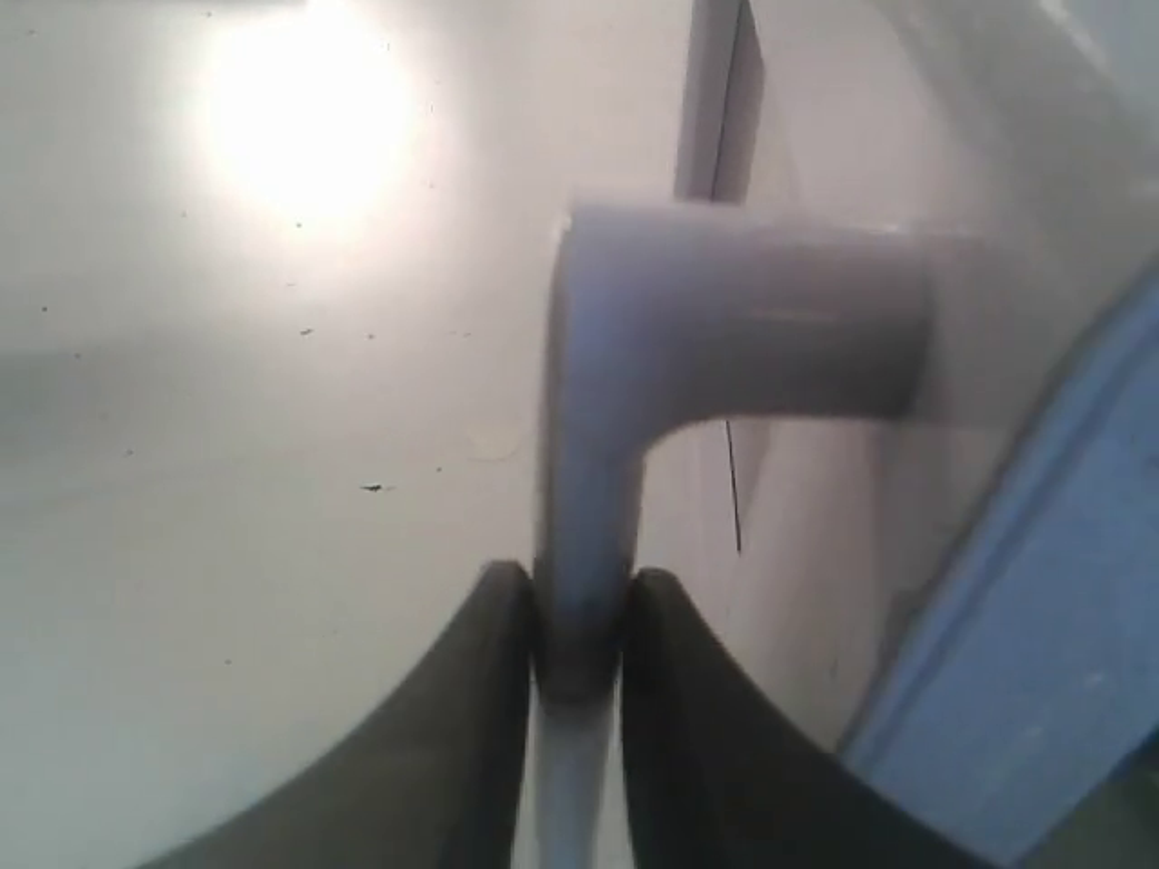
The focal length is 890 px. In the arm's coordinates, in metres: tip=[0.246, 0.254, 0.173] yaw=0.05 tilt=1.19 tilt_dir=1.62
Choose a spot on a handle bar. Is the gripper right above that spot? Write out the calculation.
Handle bar: pixel (589, 525)
Going straight down, the gripper lands at: (573, 633)
Gap right in the picture: about 0.001 m
Gap up in the picture: about 0.000 m
Picture right, in the arm's axes = (cos(yaw), sin(yaw)) = (cos(0.05), sin(0.05)) = (0.999, 0.050)
Picture up, in the arm's axes = (-sin(yaw), cos(yaw)) = (-0.050, 0.999)
Move = gap right * picture right + gap up * picture up = 0.001 * (0.999, 0.050) + 0.000 * (-0.050, 0.999) = (0.001, 0.000) m
Target = tip + move = (0.246, 0.254) + (0.001, 0.000) = (0.247, 0.254) m
Length of the move = sqrt(0.001^2 + 0.000^2) = 0.001 m
Lined up (within 0.02 m)? 0.001 < 0.02, so yes
